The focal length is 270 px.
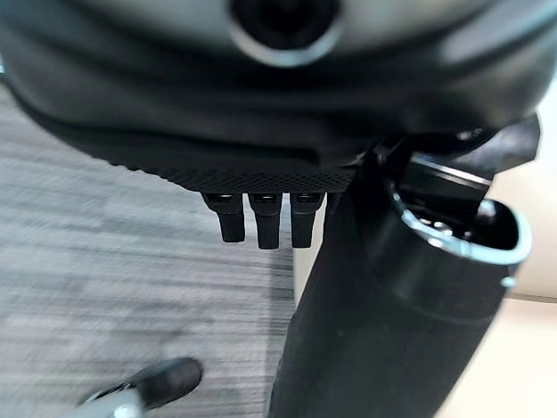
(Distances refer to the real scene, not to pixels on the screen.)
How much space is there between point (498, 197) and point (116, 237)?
62.8 cm

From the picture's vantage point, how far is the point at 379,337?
0.07 metres

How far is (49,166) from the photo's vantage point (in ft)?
1.92

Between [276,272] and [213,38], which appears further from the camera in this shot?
[276,272]

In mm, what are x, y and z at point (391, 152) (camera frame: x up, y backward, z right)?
(14, -66, 28)

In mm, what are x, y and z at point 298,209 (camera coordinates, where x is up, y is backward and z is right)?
(0, -144, 11)

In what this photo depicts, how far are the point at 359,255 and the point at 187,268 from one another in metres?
0.57

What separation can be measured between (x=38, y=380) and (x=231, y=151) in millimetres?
650

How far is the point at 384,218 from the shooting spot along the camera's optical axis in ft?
0.20

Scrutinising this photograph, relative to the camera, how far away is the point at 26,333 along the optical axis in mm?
488

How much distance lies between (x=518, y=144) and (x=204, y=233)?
1.954ft

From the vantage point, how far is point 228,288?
0.58 metres

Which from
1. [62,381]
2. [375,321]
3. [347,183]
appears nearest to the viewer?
[375,321]

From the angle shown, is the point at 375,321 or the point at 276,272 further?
the point at 276,272

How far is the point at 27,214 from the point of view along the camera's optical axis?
0.55 m

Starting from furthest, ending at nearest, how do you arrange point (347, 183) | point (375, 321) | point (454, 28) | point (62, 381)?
1. point (62, 381)
2. point (347, 183)
3. point (375, 321)
4. point (454, 28)

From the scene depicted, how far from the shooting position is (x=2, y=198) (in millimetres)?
547

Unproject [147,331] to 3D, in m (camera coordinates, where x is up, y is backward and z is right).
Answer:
(-0.238, -0.528, -0.252)

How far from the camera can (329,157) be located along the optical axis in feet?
0.21

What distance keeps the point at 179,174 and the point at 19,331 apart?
633 millimetres

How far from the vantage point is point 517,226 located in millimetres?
61

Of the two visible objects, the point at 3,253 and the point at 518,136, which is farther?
the point at 3,253

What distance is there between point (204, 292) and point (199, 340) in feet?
0.30
